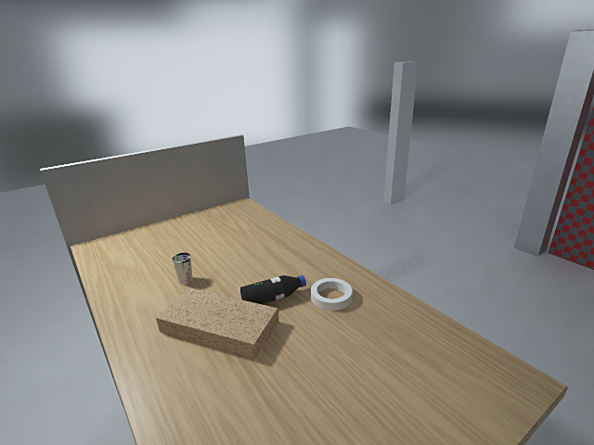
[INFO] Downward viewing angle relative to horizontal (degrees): 26
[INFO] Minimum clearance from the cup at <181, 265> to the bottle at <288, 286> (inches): 7
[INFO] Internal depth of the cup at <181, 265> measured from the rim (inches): 3
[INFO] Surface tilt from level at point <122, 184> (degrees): 90
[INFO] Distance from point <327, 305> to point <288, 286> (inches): 4
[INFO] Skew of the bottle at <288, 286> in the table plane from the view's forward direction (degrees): 67
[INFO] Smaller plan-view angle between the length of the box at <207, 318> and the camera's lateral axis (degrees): 21
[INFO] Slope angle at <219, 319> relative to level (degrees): 0
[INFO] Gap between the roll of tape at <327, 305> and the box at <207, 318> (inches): 4
